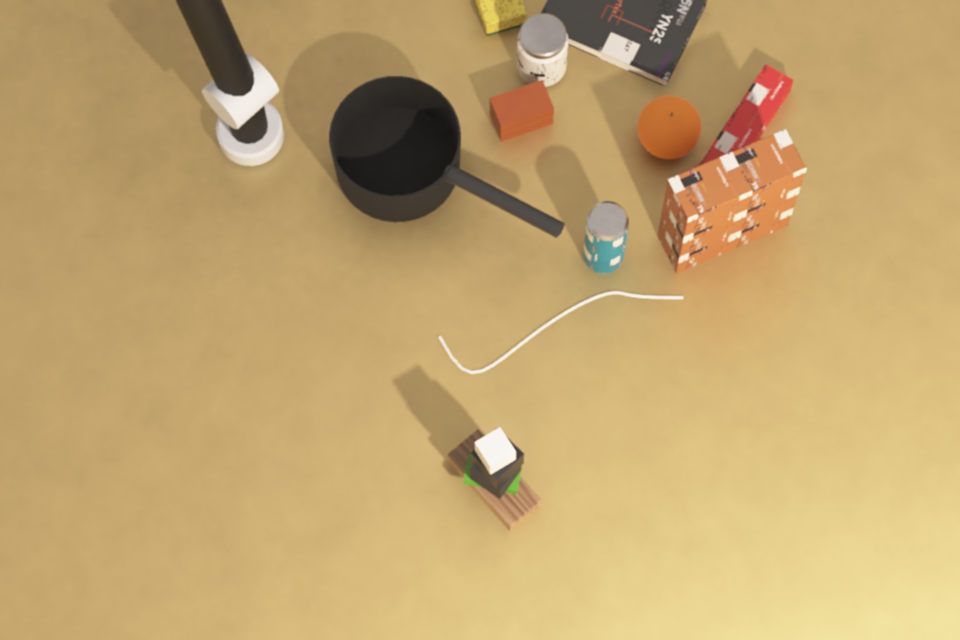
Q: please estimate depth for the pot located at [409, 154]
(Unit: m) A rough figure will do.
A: Around 3.3 meters.
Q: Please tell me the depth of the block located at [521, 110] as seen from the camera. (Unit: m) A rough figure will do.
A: Around 3.2 meters.
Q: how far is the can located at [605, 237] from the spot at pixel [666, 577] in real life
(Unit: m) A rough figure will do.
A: Around 0.4 meters.
